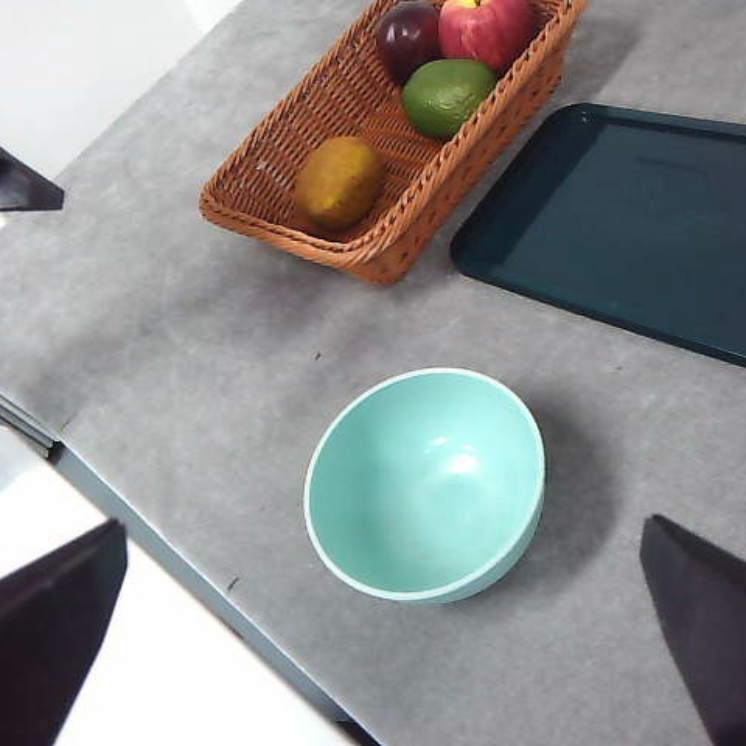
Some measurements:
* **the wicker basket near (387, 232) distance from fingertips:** 32.4 cm
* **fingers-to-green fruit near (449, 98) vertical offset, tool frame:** up by 7.2 cm
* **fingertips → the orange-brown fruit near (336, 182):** 39.8 cm
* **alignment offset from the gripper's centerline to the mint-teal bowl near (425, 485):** right by 2.2 cm; down by 12.8 cm
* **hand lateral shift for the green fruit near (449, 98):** right by 4.6 cm
